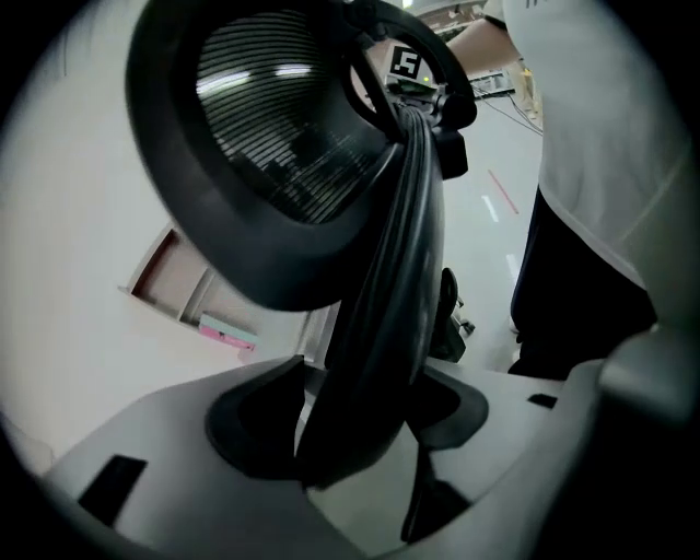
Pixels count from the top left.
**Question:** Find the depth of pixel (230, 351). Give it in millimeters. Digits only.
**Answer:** 671

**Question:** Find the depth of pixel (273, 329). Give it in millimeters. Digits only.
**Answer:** 645

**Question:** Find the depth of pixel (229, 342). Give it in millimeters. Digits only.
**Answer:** 567

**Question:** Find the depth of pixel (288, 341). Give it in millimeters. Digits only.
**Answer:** 571

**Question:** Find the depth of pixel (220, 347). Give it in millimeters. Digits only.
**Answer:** 640

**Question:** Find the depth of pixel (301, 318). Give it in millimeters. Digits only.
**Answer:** 615

